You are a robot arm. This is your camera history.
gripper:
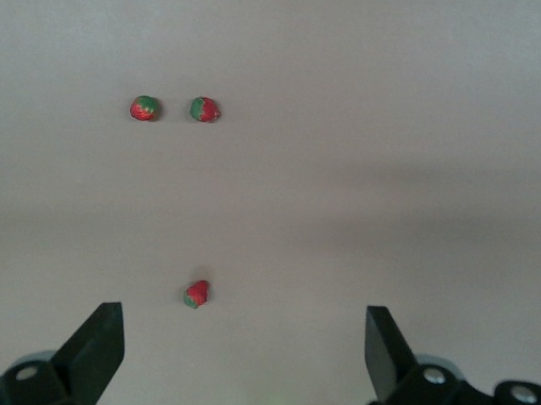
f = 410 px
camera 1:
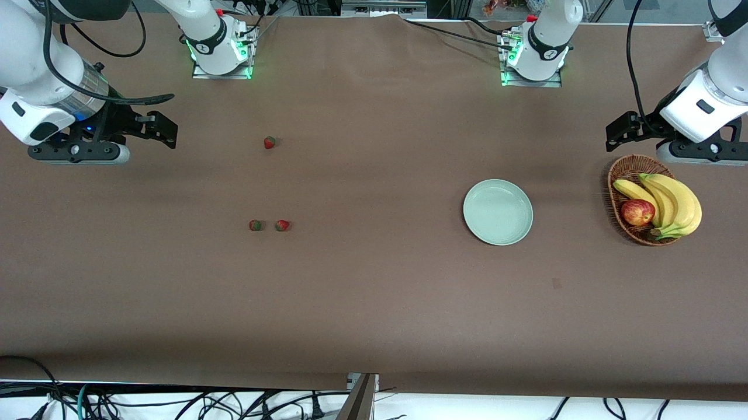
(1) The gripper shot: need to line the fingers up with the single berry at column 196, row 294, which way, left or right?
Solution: left
